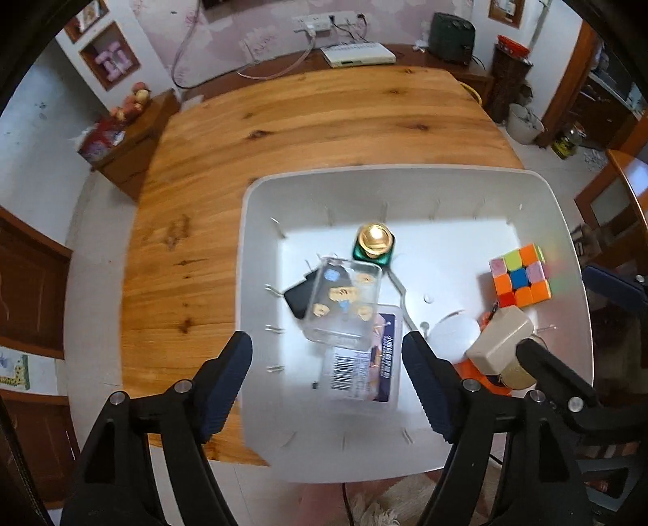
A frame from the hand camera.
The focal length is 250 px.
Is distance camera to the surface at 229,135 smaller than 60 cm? Yes
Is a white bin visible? Yes
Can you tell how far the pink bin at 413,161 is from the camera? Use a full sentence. I don't see a pink bin.
